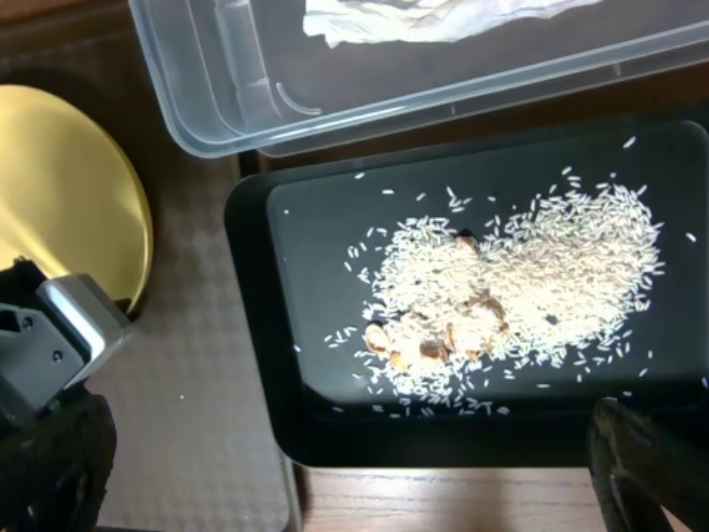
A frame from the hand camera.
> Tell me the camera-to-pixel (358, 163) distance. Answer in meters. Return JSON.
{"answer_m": 0.286}
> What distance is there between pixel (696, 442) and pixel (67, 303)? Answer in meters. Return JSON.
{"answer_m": 0.338}
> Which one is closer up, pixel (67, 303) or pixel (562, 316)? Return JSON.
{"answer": "pixel (67, 303)"}
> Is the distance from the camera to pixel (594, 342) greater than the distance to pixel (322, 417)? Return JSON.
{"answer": false}
